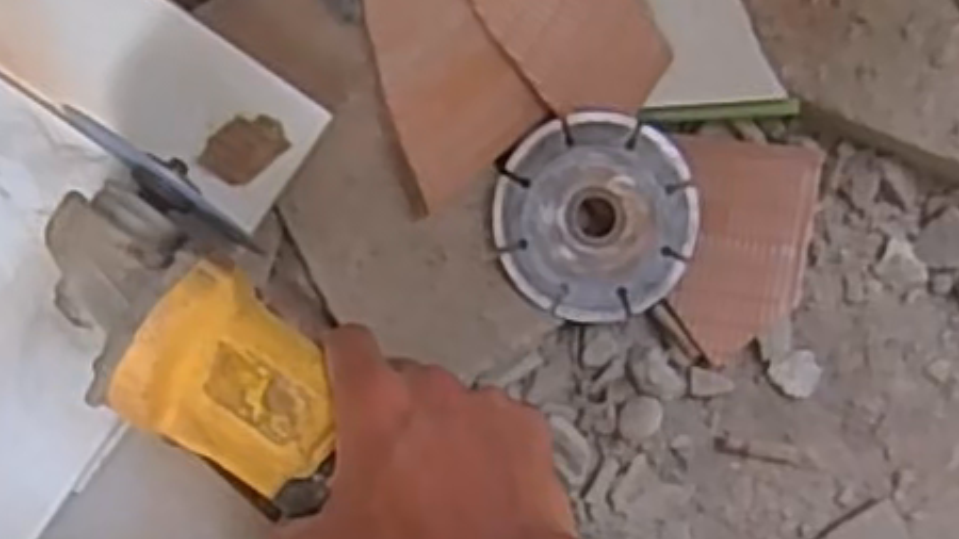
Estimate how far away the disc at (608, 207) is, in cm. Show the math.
Edge pixels: (595, 113), (595, 326)
Real size ≈ 10.3 cm
Size in pixels = 326 − 113 = 213 px
Focal length ≈ 1280 px
Depth = focal length × real size / size in pixels = 1280 × 10.3 / 213 = 61.9 cm
